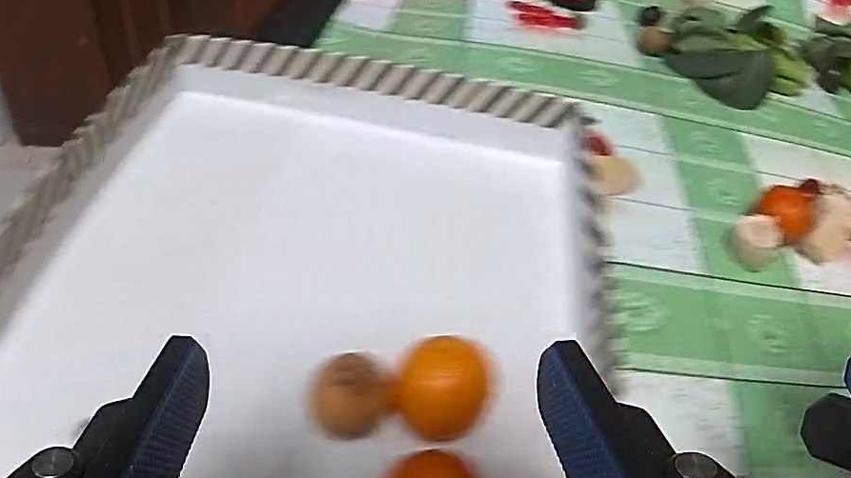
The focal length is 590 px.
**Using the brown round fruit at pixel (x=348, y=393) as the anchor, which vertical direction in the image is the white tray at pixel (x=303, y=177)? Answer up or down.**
up

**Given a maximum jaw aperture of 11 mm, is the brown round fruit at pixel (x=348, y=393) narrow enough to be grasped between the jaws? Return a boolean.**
False

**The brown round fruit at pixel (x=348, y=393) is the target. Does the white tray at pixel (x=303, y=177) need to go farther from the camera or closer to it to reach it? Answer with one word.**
closer

